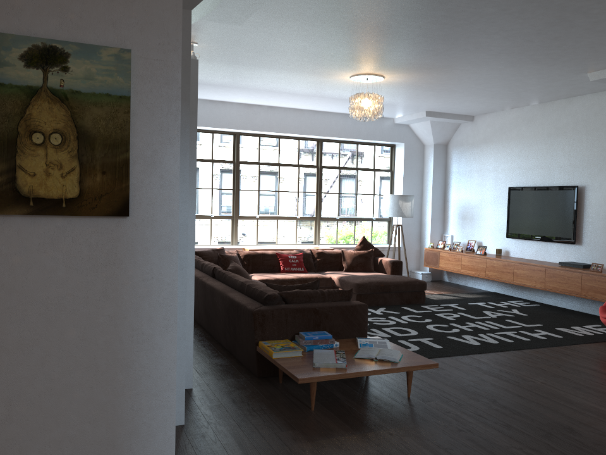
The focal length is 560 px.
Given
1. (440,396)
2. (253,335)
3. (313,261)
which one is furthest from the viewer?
(313,261)

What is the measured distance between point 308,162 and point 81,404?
8.34m

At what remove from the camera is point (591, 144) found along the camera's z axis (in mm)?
7611

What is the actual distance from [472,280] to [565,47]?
16.7 ft

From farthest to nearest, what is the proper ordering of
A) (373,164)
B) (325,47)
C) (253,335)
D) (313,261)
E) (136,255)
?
(373,164) → (313,261) → (325,47) → (253,335) → (136,255)

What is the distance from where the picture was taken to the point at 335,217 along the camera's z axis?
1036 cm

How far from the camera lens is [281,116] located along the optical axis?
9483mm

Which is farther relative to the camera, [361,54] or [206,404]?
[361,54]

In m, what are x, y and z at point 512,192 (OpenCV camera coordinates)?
(3.32, -0.56, 8.84)

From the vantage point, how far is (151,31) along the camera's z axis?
208cm

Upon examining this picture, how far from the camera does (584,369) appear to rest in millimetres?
4944

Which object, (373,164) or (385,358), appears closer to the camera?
(385,358)

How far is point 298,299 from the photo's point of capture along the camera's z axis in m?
4.75

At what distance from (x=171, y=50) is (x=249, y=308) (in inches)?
107

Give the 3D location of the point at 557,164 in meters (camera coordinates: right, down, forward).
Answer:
(3.71, -0.91, 8.13)

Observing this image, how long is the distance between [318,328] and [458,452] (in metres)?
1.66

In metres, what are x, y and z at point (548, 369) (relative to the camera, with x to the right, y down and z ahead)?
(2.16, 1.25, 4.91)

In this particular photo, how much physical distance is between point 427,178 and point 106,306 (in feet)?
29.9

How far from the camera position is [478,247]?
9225 millimetres

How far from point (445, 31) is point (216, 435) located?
3929 mm

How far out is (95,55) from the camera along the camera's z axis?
1975 mm

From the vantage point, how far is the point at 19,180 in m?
1.90

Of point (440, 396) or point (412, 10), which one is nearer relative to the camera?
point (440, 396)
